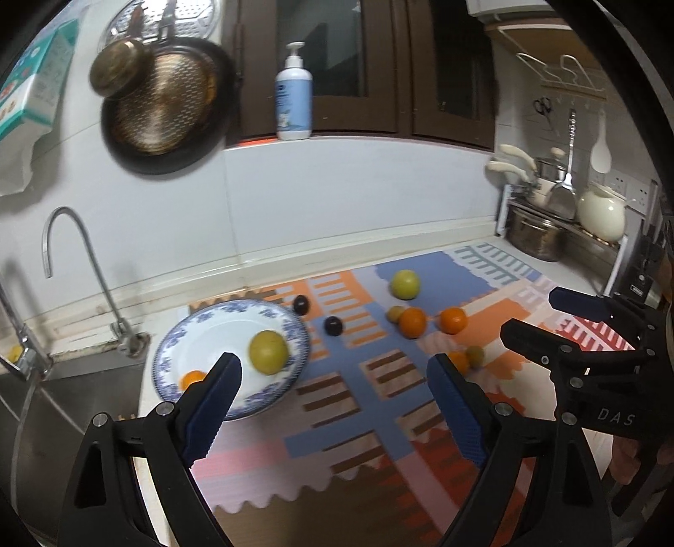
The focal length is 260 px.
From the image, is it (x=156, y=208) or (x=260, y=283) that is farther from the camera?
(x=260, y=283)

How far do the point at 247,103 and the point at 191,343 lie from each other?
412mm

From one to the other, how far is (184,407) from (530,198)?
81.3 centimetres

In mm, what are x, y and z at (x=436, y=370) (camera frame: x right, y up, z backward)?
(44, -36, -100)

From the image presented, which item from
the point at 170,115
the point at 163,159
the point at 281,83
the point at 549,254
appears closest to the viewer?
the point at 170,115

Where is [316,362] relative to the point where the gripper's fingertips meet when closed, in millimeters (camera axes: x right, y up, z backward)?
(-20, -59, -173)

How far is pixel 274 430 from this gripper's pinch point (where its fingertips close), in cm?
15.6

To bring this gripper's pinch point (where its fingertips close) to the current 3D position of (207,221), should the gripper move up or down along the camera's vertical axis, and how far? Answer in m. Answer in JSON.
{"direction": "up", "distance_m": 0.140}

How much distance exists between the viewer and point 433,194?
0.534m

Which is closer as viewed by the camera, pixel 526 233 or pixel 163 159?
pixel 163 159

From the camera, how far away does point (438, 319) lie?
1.198 feet

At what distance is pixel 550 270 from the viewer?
49.3 cm

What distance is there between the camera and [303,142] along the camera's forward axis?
14.85 inches

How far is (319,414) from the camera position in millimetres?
242

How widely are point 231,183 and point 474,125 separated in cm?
65.9

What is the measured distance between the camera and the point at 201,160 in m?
0.327

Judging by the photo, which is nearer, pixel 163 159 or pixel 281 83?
pixel 163 159

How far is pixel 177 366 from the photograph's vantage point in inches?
11.13

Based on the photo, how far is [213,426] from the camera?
7.6 cm

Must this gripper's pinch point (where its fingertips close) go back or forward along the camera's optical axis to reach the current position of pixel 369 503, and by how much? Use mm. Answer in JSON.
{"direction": "forward", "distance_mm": 29}

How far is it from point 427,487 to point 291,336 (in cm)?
24.3

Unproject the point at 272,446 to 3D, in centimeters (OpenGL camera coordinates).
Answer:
(-5.9, -15.4, -20.9)

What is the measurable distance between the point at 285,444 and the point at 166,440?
0.191 m

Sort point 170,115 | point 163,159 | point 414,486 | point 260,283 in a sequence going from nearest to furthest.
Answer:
point 414,486 < point 170,115 < point 163,159 < point 260,283

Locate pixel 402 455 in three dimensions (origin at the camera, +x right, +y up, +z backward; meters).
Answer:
(0.064, -0.158, -0.198)

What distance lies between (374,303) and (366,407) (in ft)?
0.623

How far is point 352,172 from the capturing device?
1.435 ft
